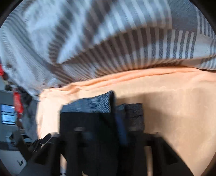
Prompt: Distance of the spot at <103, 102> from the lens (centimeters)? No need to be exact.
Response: about 12cm

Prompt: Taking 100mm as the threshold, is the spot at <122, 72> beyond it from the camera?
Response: yes

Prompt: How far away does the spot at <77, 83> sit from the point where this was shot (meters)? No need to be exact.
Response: about 0.27m

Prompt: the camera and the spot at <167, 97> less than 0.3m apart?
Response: yes

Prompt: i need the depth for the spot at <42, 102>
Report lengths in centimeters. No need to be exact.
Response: about 42cm

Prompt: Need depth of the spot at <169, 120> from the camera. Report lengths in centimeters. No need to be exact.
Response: about 13cm

